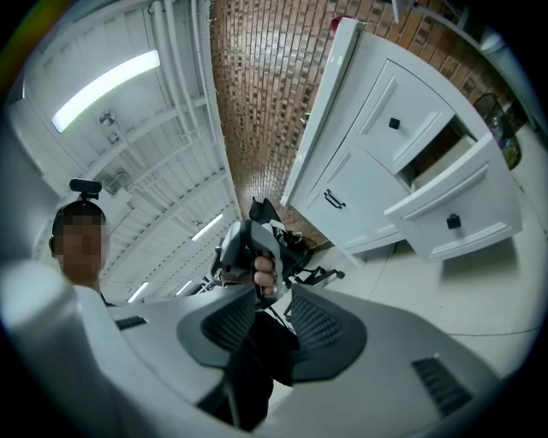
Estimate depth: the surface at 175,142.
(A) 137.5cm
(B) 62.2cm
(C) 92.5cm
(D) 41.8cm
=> A
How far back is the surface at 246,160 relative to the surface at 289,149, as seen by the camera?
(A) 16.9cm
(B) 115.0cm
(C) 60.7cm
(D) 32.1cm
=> C
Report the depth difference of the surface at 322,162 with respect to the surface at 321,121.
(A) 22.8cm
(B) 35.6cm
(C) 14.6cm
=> C
